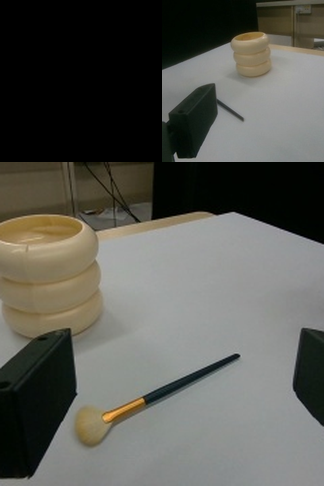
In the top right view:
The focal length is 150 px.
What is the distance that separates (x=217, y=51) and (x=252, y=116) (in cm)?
42.3

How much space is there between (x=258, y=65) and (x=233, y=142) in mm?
203

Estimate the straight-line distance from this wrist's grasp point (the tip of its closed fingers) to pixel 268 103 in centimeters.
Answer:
18.7

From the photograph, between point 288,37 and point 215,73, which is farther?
point 288,37

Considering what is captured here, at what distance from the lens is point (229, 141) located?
0.769 feet

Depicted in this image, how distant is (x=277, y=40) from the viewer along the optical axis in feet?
5.378

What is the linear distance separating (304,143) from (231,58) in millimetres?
387

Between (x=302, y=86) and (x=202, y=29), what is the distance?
641mm

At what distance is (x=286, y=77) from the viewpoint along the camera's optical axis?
0.362 m

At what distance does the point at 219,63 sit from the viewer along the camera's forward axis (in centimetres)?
51.1

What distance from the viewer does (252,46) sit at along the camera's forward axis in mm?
346

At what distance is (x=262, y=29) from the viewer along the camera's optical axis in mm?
1701

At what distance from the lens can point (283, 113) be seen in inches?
10.28

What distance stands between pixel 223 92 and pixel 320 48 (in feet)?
6.812

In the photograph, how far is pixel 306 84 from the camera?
322mm

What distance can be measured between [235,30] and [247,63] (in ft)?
2.243

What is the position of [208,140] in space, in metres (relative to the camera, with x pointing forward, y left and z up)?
(0.244, 0.054, -0.097)

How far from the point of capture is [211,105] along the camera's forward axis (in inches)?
3.66

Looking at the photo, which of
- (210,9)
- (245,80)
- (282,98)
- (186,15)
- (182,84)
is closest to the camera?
(282,98)

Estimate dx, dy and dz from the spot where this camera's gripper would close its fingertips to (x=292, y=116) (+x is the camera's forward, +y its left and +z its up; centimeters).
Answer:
(13.9, -6.6, -5.6)

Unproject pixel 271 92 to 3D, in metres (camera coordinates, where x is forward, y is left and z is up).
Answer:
(0.322, -0.064, -0.025)

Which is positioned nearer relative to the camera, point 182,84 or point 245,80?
point 245,80

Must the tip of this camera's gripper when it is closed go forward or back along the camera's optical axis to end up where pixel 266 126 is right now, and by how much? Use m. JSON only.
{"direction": "forward", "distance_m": 0.133}

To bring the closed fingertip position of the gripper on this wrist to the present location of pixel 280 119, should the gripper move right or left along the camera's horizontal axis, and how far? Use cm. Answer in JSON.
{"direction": "right", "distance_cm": 4.5}

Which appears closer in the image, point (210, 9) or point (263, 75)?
point (263, 75)

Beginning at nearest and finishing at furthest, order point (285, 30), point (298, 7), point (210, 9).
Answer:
point (210, 9) < point (298, 7) < point (285, 30)

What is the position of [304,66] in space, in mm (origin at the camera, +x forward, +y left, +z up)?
(393, -170, 41)
